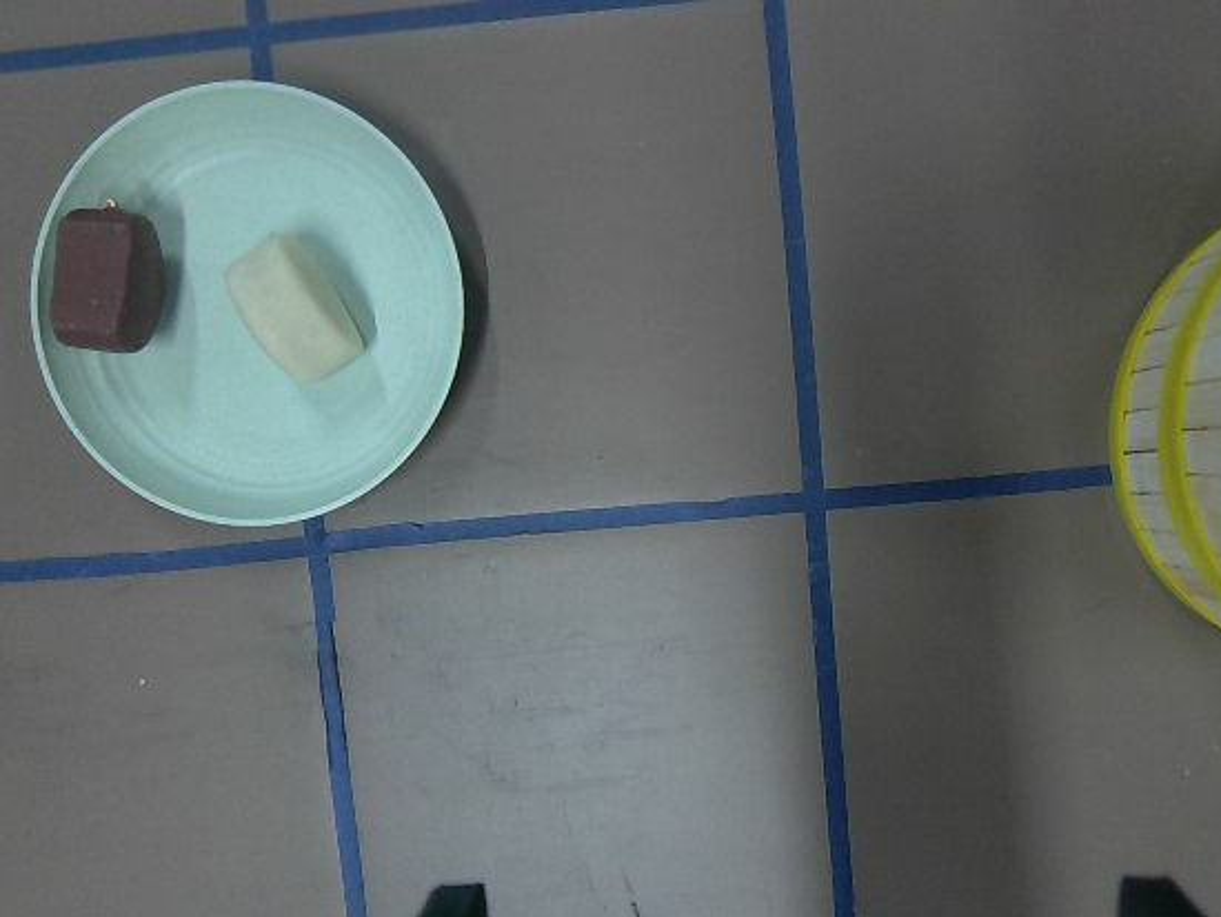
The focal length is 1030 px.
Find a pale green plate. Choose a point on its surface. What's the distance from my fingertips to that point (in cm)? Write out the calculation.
Where the fingertips would meet: at (795, 905), depth: about 16.0 cm
Pale green plate: at (194, 420), depth: about 49.0 cm
Forward = object depth - fingertip depth = 49.0 - 16.0 = 33.0 cm
Right of the fingertips: about -26.3 cm
Down from the fingertips: about -11.1 cm
Total distance = sqrt(forward^2 + right^2 + down^2) = sqrt(33.0^2 + (-26.3)^2 + (-11.1)^2) = 43.6 cm
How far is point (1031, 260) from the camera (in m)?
0.479
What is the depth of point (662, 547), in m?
0.493
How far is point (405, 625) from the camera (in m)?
0.498
